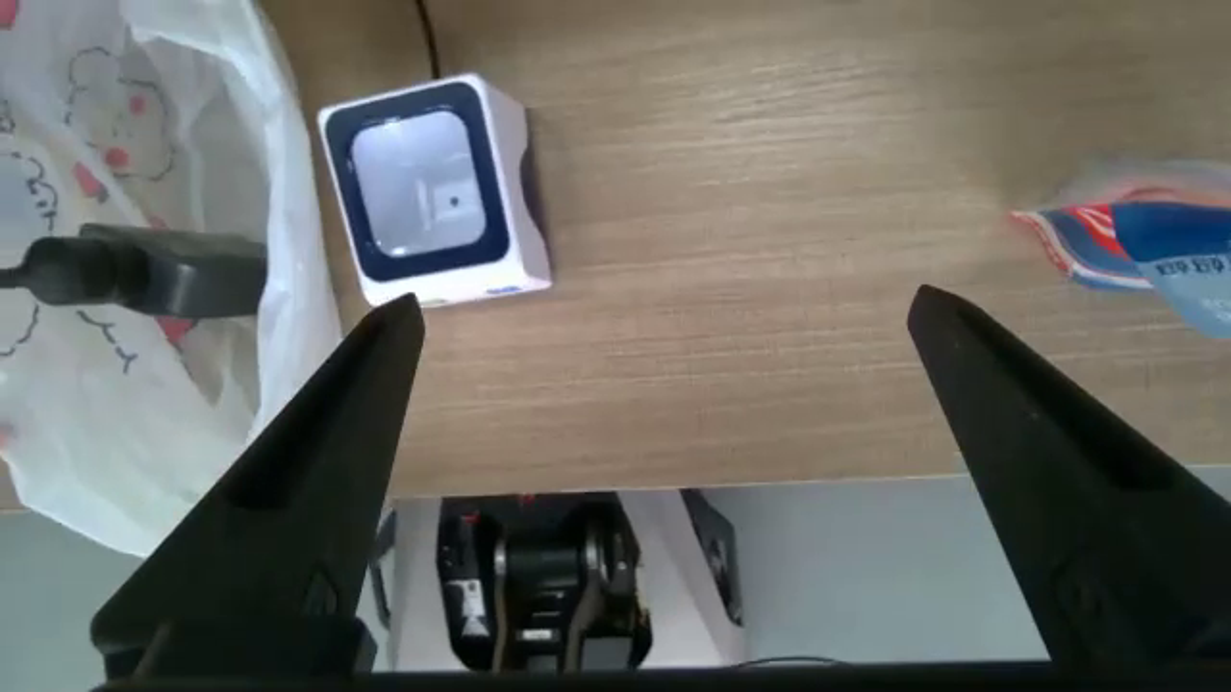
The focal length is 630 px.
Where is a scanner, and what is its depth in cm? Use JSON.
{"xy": [427, 189], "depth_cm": 31.4}
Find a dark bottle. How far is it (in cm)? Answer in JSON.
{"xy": [164, 273], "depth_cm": 31.7}
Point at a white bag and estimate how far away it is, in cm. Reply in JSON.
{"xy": [116, 443], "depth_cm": 36.0}
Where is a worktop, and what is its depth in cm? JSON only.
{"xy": [772, 229], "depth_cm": 34.8}
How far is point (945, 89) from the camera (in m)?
0.330
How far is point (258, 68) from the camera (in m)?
0.324
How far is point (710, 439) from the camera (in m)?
0.361
